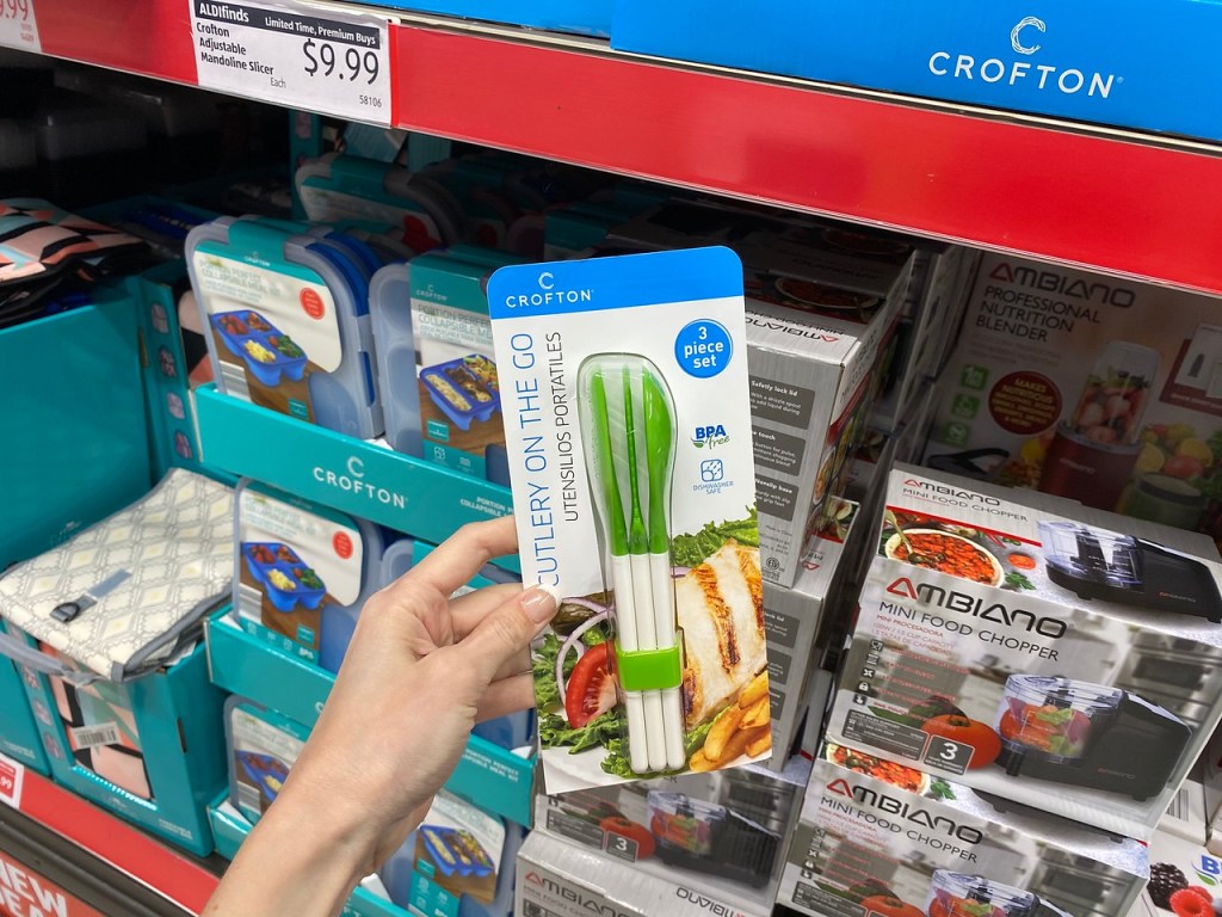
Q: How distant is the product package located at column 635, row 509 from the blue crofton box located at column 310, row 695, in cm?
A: That's roughly 48.1 centimeters.
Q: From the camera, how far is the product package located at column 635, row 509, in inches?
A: It's about 23.6 inches away.
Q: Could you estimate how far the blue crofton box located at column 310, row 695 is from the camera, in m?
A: Somewhere near 0.973 meters.
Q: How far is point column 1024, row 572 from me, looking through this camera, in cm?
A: Close to 65.6 centimeters.
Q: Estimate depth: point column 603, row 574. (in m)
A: I'd say 0.618 meters.
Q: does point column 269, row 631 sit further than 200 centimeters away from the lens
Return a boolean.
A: False
